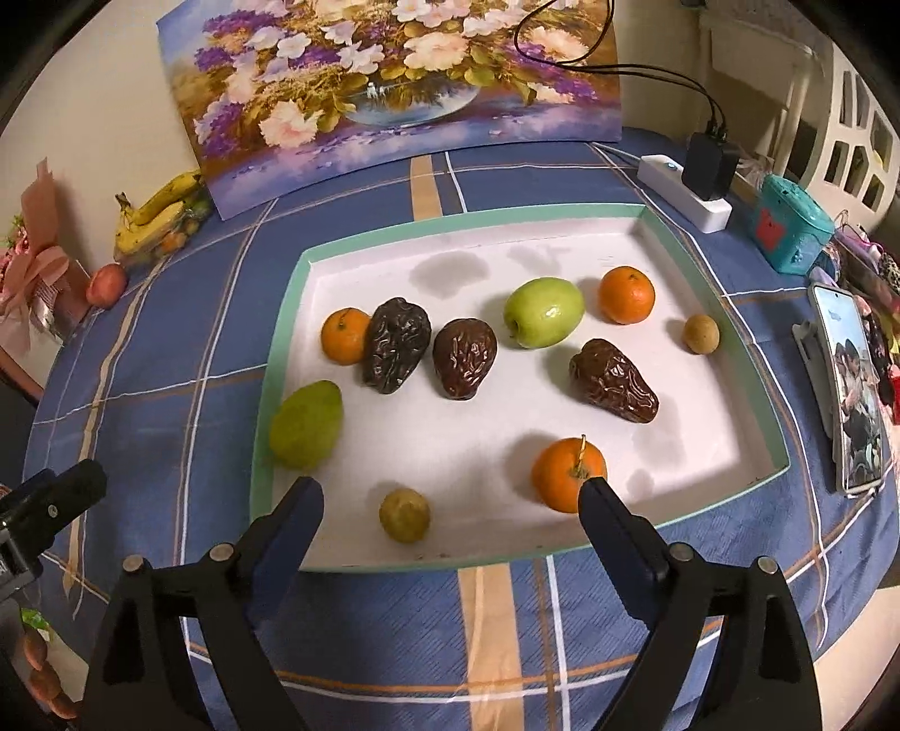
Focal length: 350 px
In the real world, how wide is the small yellowish fruit? In centimeters, please.
2.5 centimeters
Find the distance between the stemmed orange and the camera. In centimeters, please.
14.1 centimeters
Depth to the small yellowish fruit, please. In centimeters, please.
15.0 centimeters
What's the camera depth reading for the tray? In centimeters, please.
20.6 centimeters
